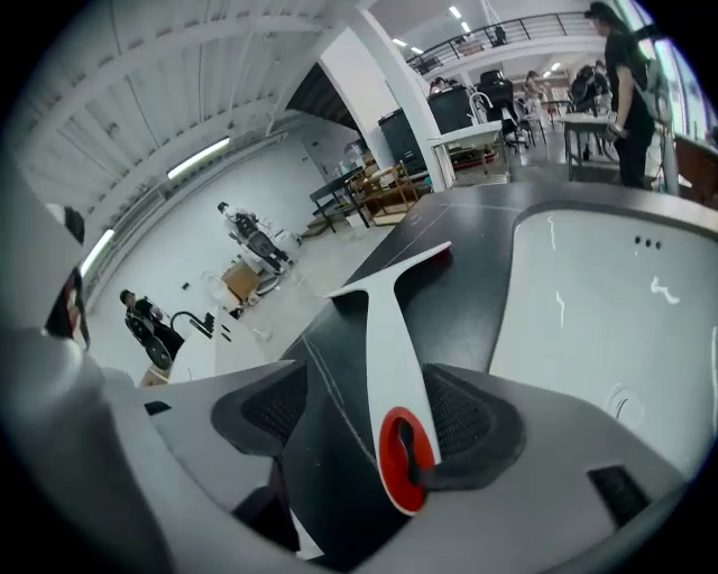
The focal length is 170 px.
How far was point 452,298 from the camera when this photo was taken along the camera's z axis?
14.2cm

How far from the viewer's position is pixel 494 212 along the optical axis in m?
0.197

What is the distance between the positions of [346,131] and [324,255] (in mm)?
4075

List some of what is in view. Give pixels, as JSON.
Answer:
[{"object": "squeegee", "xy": [387, 338]}]

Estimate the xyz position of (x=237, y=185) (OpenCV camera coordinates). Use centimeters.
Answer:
(-287.0, -225.5, 312.6)

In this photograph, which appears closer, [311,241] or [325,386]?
[325,386]

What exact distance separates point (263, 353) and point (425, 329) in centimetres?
188.0

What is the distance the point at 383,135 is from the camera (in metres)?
2.103

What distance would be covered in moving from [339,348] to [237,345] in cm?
145.0

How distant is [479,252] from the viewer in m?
0.163

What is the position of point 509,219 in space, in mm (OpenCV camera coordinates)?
(194, -83, 172)

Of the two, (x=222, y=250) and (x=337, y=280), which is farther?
(x=222, y=250)

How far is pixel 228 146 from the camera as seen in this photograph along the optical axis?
2.482 m

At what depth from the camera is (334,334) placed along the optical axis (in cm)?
17.9

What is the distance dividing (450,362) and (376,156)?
286.2 centimetres

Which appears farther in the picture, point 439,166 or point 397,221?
point 397,221

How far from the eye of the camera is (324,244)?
2.963 m

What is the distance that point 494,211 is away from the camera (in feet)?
0.652
